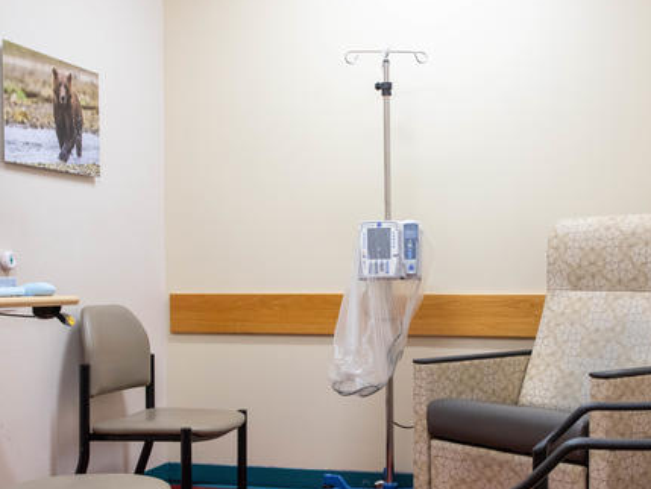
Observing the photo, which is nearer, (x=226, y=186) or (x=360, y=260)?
(x=360, y=260)

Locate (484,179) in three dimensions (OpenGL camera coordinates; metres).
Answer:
(0.68, 0.27, -3.68)

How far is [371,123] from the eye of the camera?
3.83 metres

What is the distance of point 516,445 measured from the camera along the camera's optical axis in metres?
2.72

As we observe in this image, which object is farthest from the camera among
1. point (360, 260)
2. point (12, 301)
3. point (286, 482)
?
point (286, 482)

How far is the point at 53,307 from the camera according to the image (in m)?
2.43

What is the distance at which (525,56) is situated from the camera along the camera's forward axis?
12.0ft

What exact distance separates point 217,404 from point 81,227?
1089 mm

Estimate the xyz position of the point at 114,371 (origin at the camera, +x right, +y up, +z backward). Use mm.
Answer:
(-808, -487, -3332)

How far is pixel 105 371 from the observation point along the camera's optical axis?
10.8ft

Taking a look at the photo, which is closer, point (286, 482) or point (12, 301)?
point (12, 301)

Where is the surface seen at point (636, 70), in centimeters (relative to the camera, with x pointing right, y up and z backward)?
(126, 71, -353)

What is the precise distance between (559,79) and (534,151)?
0.31 meters

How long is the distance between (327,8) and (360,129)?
57 centimetres

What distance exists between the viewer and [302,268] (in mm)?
3908

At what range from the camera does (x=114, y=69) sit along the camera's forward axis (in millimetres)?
3729

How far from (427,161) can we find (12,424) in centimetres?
196

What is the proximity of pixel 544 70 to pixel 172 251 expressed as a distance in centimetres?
187

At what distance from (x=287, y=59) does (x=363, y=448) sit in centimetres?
177

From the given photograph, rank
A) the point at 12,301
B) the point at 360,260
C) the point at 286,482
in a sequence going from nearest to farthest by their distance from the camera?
the point at 12,301 → the point at 360,260 → the point at 286,482

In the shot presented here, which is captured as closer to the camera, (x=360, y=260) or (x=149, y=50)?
(x=360, y=260)

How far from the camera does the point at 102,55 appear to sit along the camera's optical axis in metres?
3.65

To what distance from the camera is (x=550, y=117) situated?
362 cm
